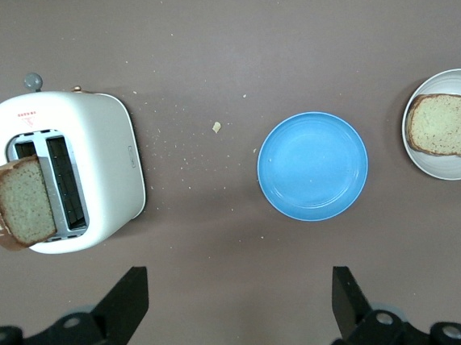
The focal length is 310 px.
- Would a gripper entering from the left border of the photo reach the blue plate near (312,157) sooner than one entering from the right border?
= no
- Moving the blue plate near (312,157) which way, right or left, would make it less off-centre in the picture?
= left
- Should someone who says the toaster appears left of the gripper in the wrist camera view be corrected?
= no
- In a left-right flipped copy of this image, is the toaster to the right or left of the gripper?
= right
